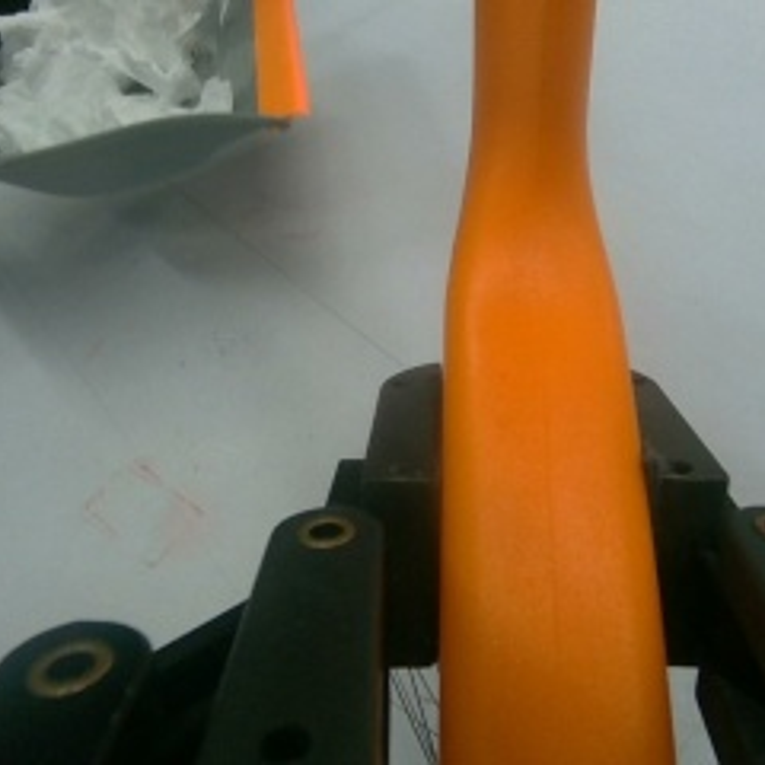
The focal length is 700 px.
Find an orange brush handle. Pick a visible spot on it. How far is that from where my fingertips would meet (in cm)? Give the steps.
Where the fingertips would meet: pixel (506, 422), depth: about 11.2 cm
Orange brush handle: pixel (553, 629), depth: about 6.9 cm
Ahead = object depth - fingertip depth = 6.9 - 11.2 = -4.3 cm
Right of the fingertips: about 0.1 cm
Down from the fingertips: about 1.8 cm
Straight-line distance = sqrt(ahead^2 + right^2 + down^2) = sqrt((-4.3)^2 + 0.1^2 + 1.8^2) = 4.7 cm
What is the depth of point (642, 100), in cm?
32.9
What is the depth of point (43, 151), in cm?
23.5
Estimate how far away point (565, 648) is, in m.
0.068
